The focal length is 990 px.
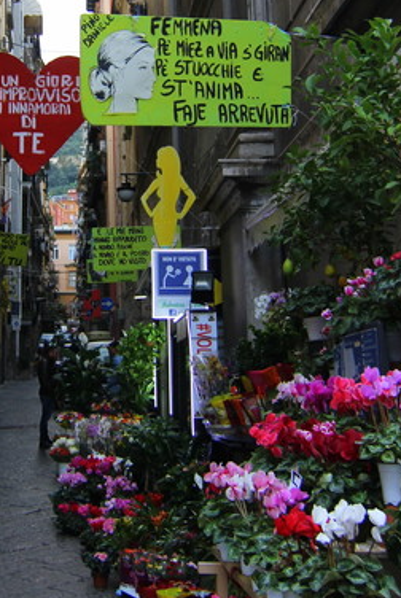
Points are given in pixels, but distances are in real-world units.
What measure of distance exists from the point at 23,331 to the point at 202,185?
155 ft

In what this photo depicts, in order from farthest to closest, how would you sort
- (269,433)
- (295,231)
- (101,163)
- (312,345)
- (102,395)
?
1. (101,163)
2. (102,395)
3. (312,345)
4. (295,231)
5. (269,433)

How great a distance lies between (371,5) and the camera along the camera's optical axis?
541 cm

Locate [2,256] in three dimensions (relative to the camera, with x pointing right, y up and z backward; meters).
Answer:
(-3.31, 0.70, -16.38)

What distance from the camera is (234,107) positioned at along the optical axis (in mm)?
5730

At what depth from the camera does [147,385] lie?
1334 centimetres

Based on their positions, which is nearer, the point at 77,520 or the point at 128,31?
the point at 128,31

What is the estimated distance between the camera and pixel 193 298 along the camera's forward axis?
9.69 m

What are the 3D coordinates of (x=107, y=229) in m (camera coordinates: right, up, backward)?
(-1.39, 1.03, -14.73)

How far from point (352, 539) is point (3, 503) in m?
8.56

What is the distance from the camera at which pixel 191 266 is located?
976 cm

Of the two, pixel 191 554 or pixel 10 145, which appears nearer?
pixel 191 554

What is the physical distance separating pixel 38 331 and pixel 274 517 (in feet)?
207

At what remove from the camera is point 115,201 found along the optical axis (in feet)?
125

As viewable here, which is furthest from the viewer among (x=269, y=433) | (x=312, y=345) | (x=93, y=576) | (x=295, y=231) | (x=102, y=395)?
(x=102, y=395)

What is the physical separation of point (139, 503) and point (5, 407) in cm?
1919

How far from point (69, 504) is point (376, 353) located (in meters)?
5.94

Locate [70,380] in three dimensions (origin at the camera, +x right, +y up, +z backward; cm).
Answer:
(-193, -120, -1478)

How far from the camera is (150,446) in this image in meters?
8.08

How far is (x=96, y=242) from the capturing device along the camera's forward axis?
1428 centimetres

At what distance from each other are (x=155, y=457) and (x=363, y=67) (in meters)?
4.44

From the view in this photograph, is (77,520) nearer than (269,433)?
No

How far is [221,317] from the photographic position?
37.0 ft
